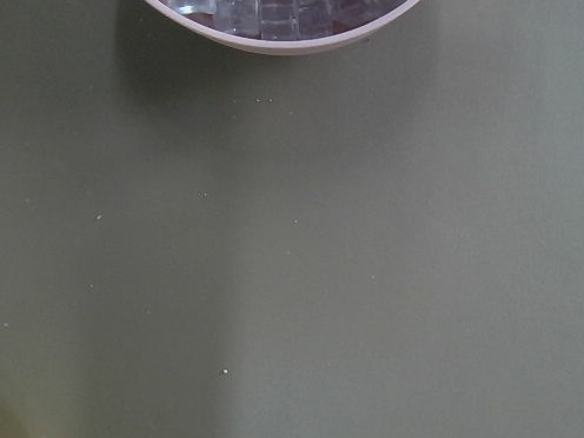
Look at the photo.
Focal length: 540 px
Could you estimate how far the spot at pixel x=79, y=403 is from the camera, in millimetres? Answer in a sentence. From where the picture was taken, the spot at pixel x=79, y=403 is about 353 mm away.
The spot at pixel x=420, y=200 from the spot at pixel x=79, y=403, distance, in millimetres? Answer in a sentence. From the spot at pixel x=420, y=200 to the spot at pixel x=79, y=403 it is 250 mm.
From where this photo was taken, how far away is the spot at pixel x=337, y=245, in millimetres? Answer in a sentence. The image puts the spot at pixel x=337, y=245 at a depth of 347 mm.
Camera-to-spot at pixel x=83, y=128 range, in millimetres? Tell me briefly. The spot at pixel x=83, y=128 sits 350 mm from the camera.
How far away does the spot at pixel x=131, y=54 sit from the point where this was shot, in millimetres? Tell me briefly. The depth of the spot at pixel x=131, y=54 is 349 mm.
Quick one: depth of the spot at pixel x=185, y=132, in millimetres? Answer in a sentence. Seen from the camera, the spot at pixel x=185, y=132 lies at a depth of 349 mm.
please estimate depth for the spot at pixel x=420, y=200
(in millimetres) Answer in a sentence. Seen from the camera, the spot at pixel x=420, y=200 lies at a depth of 345 mm.
